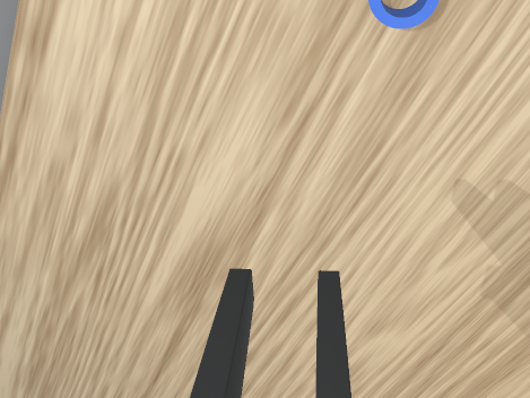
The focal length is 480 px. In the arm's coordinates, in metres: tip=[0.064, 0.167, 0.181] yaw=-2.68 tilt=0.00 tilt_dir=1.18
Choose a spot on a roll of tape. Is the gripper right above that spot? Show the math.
Roll of tape: at (415, 9)
Where the gripper would land: (309, 27)
Gap right in the picture ≈ 0.074 m
Gap up in the picture ≈ 0.018 m
Picture right, in the arm's axes = (cos(yaw), sin(yaw)) = (cos(-2.68), sin(-2.68)) = (-0.895, -0.445)
Picture up, in the arm's axes = (-sin(yaw), cos(yaw)) = (0.445, -0.895)
Move = gap right × picture right + gap up × picture up = 0.074 × (-0.895, -0.445) + 0.018 × (0.445, -0.895) = (-0.058, -0.049) m
New position = tip + move = (0.064, 0.167) + (-0.058, -0.049) = (0.006, 0.118) m
Length of the move = √((-0.058)² + (-0.049)²) = 0.076 m
Lined up (within 0.02 m)? 0.076 ≥ 0.02, so no
